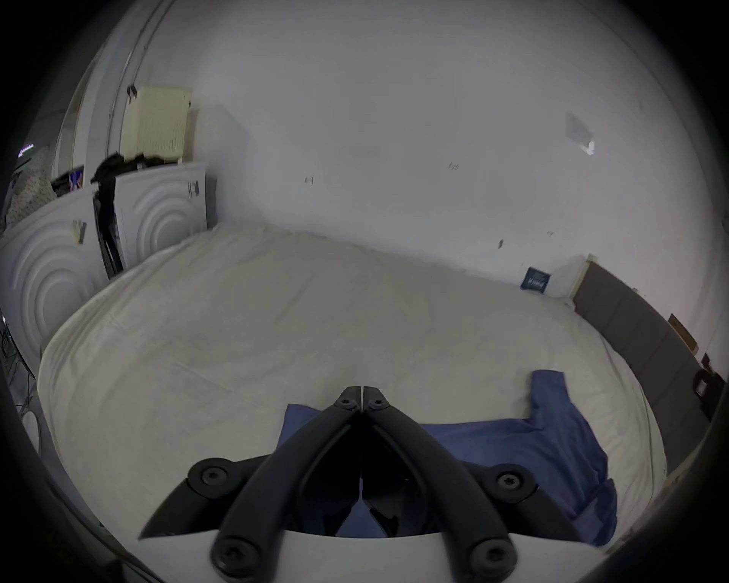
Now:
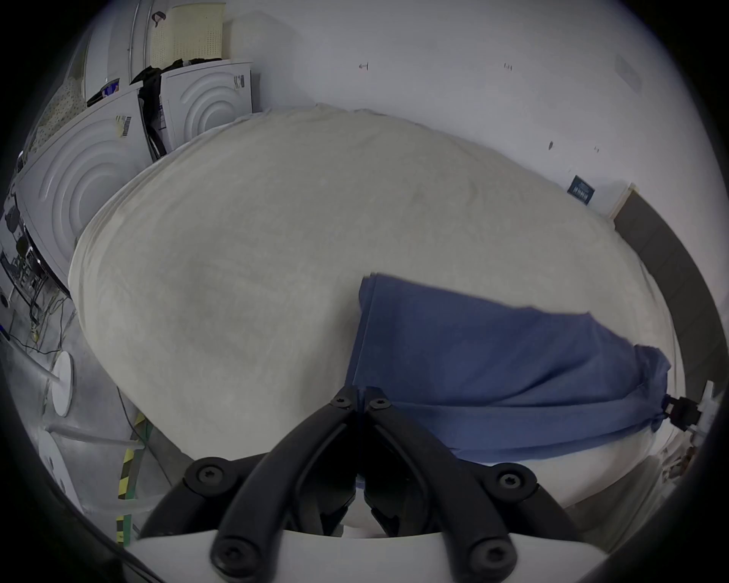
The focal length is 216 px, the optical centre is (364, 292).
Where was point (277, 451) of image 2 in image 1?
on the gripper
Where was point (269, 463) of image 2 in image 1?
on the gripper
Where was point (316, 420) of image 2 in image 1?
on the gripper
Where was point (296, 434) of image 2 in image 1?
on the gripper
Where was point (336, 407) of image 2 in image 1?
on the gripper
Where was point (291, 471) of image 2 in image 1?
on the gripper
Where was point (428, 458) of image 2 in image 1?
on the gripper
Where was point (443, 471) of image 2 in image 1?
on the gripper
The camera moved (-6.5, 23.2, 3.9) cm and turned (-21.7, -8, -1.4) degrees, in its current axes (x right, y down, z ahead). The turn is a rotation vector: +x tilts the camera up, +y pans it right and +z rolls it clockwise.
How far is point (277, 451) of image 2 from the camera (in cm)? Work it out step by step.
Match in image 1: it moves with the camera, so can't triangulate
Depth ≈ 5.1 cm
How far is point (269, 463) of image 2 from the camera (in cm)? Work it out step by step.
Match in image 1: it moves with the camera, so can't triangulate
Depth ≈ 4.5 cm
